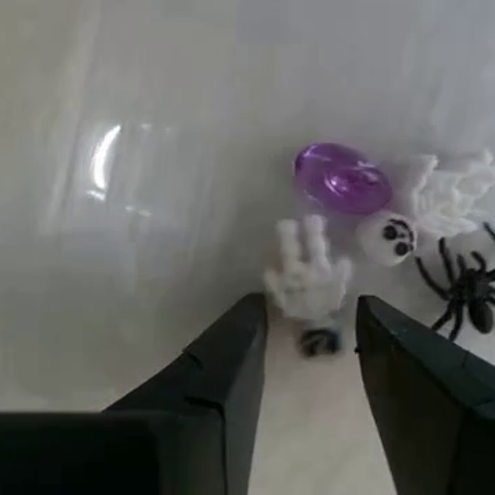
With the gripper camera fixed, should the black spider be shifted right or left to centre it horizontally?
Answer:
left
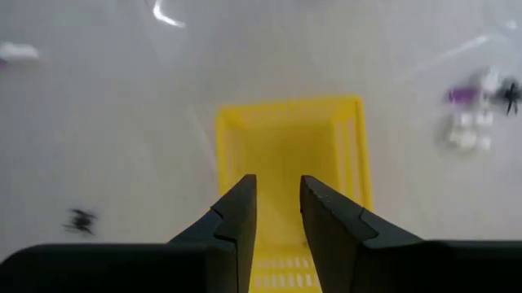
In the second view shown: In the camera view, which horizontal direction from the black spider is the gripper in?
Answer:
right
